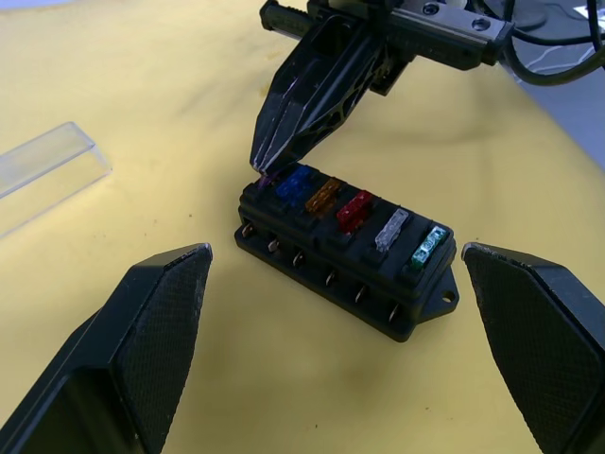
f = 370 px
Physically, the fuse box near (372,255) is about 0.101 m in length.
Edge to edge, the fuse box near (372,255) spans 0.049 m.
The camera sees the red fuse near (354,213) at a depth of 0.153 m.
